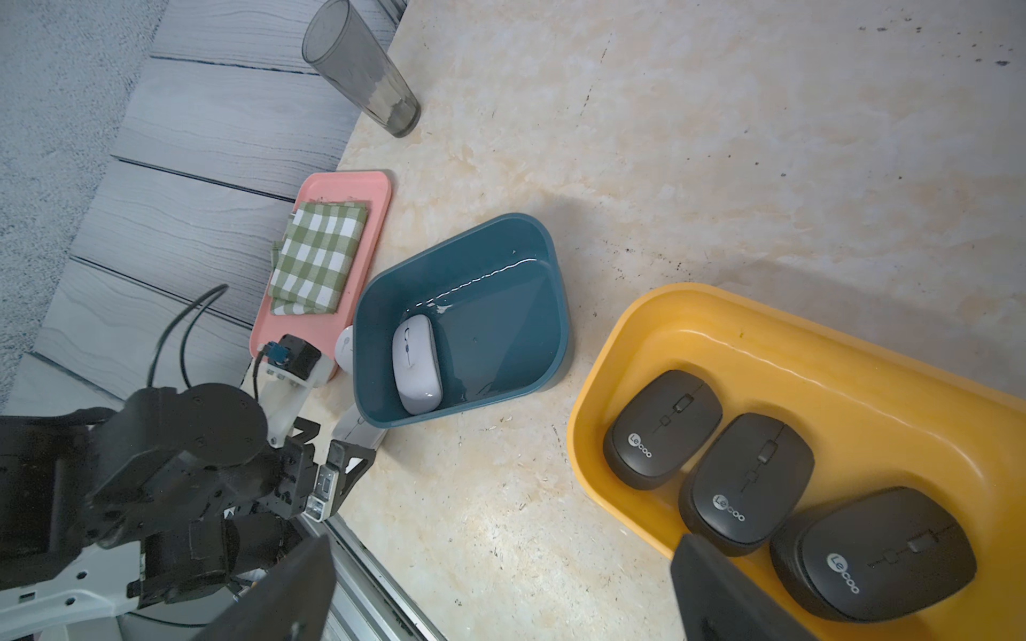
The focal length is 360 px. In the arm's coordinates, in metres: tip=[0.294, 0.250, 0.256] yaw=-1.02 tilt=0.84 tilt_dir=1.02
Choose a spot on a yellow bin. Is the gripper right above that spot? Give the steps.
Yellow bin: pixel (892, 421)
Going straight down, the gripper lands at: (634, 474)
Error right in the picture: about 0.163 m
Error up in the picture: about 0.036 m
Picture right, in the arm's axes = (cos(yaw), sin(yaw)) = (cos(-1.02), sin(-1.02)) = (0.523, -0.852)
Picture up, in the arm's axes = (-sin(yaw), cos(yaw)) = (0.852, 0.523)
Move = error right * picture right + error up * picture up = 0.163 * (0.523, -0.852) + 0.036 * (0.852, 0.523) = (0.116, -0.120) m
New position = tip + move = (0.294, 0.250) + (0.116, -0.120) = (0.410, 0.130) m
Length of the move = sqrt(0.116^2 + (-0.120)^2) = 0.167 m
Lined up (within 0.02 m)? 0.167 >= 0.02, so no
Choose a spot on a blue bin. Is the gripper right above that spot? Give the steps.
Blue bin: pixel (482, 283)
Going straight down, the gripper lands at: (634, 474)
Error right in the picture: about -0.152 m
Error up in the picture: about 0.183 m
Picture right, in the arm's axes = (cos(yaw), sin(yaw)) = (cos(-1.02), sin(-1.02)) = (0.523, -0.852)
Picture up, in the arm's axes = (-sin(yaw), cos(yaw)) = (0.852, 0.523)
Move = error right * picture right + error up * picture up = -0.152 * (0.523, -0.852) + 0.183 * (0.852, 0.523) = (0.076, 0.225) m
New position = tip + move = (0.294, 0.250) + (0.076, 0.225) = (0.370, 0.475) m
Length of the move = sqrt(0.076^2 + 0.225^2) = 0.237 m
Lined up (within 0.02 m)? 0.237 >= 0.02, so no
